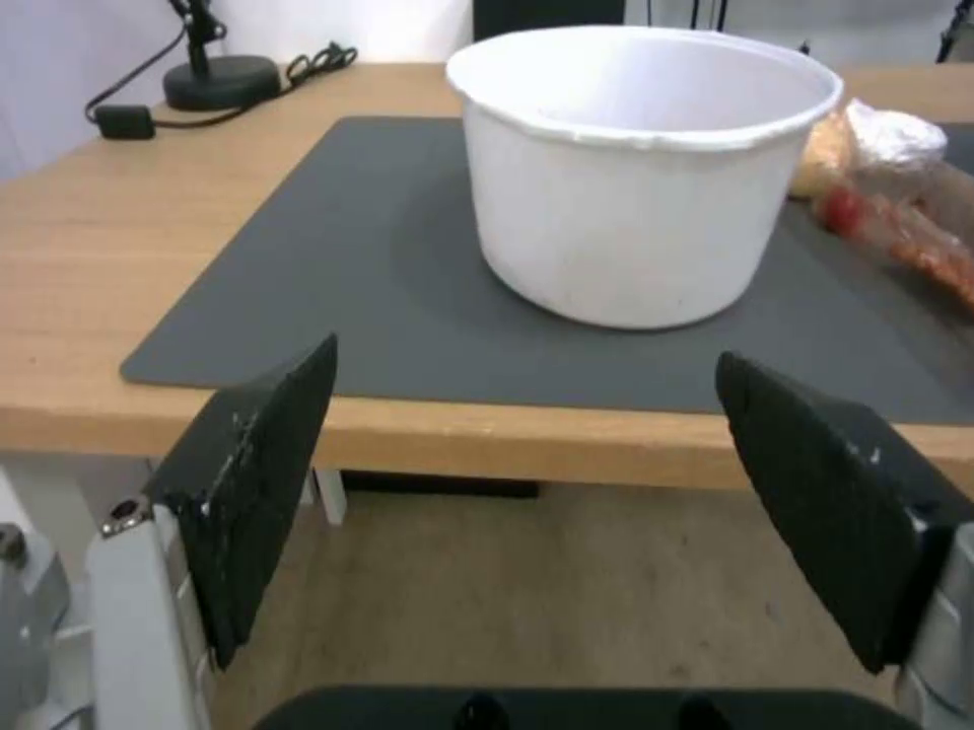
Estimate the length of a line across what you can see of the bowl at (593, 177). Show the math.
True span ~ 17.8 cm
Edges: (470, 177), (791, 177)
Span in pixels = 791 - 470 = 321 px
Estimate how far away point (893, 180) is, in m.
0.370
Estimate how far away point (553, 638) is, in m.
0.987
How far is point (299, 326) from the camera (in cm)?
30.3
